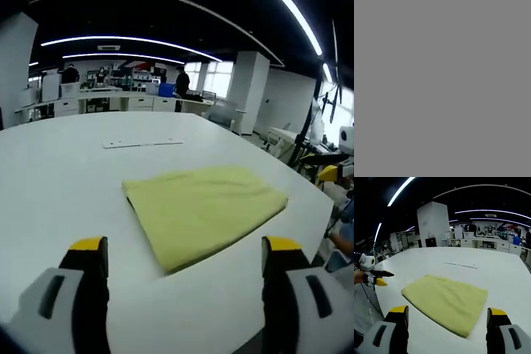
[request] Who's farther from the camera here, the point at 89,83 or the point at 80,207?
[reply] the point at 89,83
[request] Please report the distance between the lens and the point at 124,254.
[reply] around 193 millimetres
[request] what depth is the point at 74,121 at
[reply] around 662 millimetres
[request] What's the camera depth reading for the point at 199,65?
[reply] around 5565 millimetres
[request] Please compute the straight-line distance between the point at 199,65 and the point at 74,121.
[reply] around 6903 millimetres
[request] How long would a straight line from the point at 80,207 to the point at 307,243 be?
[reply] around 480 millimetres
